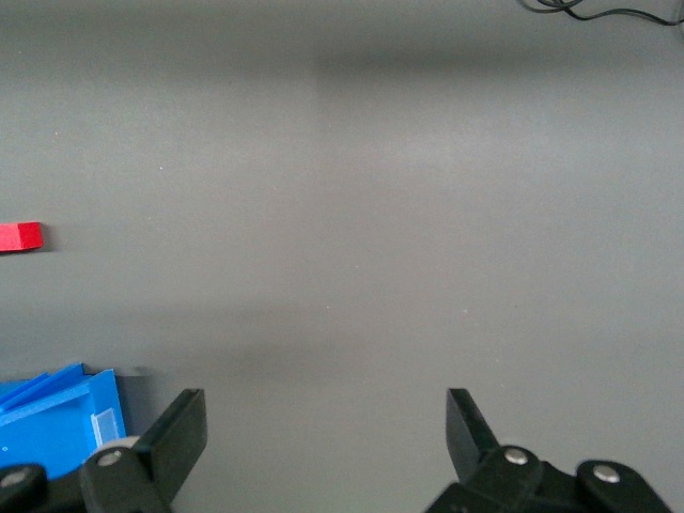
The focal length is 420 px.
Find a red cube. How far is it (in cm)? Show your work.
Location: (18, 237)
Edges: (20, 222), (22, 252)
Apparent span = √((22 − 20)² + (252 − 222)²) = 30 px
True span ≈ 4.0 cm
Depth = focal length × true span / apparent span = 420 × 4.0 / 30 = 56.0 cm
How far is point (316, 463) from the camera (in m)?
0.618
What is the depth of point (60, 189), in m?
0.564
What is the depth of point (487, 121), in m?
0.531
